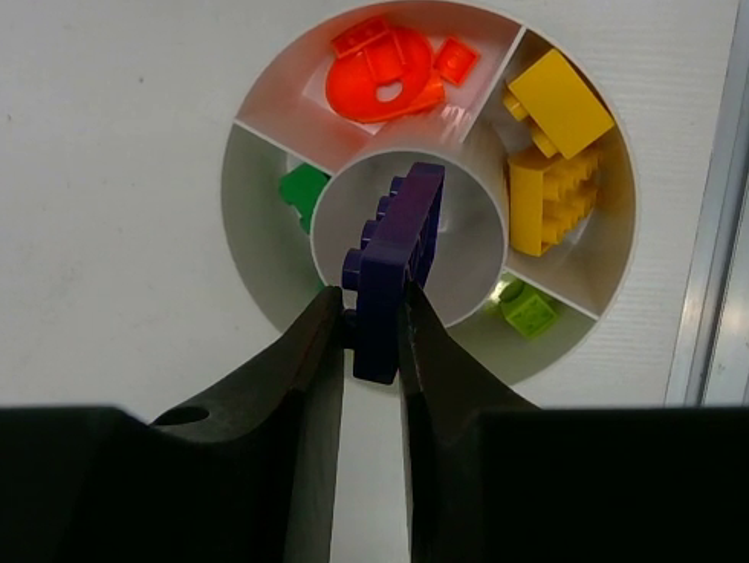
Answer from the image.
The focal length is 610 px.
If you use the purple lego at pixel (396, 253) as a reference, is the lime green lego at pixel (529, 312) on the left or the right in the photo?
right

compared to the purple lego at pixel (396, 253), is the lime green lego at pixel (529, 312) farther from or closer to the camera?
farther

Which side of the yellow brick at pixel (549, 92) is the purple lego at pixel (396, 253) on in the image, left or right?
left

I need to know whether the yellow brick at pixel (549, 92) is narrow enough for fingers that open to 10 millimetres. Is it?
no

In this photo, would you say the yellow brick at pixel (549, 92) is down or up from the purple lego at pixel (396, 253)?
up

